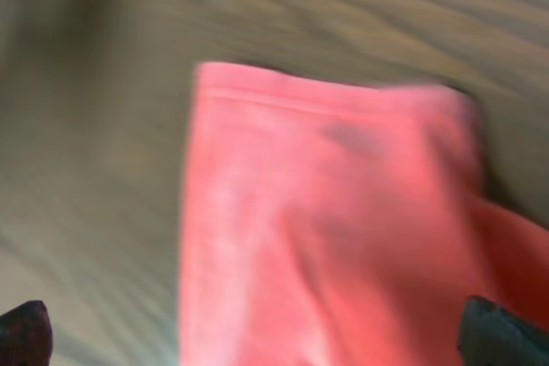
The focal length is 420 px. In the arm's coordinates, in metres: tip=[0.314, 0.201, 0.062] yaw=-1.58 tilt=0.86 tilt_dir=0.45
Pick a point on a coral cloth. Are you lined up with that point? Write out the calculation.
Coral cloth: at (348, 238)
Spot straight below the gripper: (338, 329)
Error right in the picture ≈ 0.005 m
Error up in the picture ≈ 0.034 m
Picture right, in the arm's axes = (cos(yaw), sin(yaw)) = (cos(-1.58), sin(-1.58)) = (-0.009, -1.000)
Picture up, in the arm's axes = (-sin(yaw), cos(yaw)) = (1.000, -0.009)
Move = error right · picture right + error up · picture up = 0.005 · (-0.009, -1.000) + 0.034 · (1.000, -0.009) = (0.034, -0.005) m
New position = tip + move = (0.314, 0.201) + (0.034, -0.005) = (0.348, 0.196) m
Length of the move = √(0.034² + (-0.005)²) = 0.034 m
Lined up (within 0.02 m)? 0.034 ≥ 0.02, so no
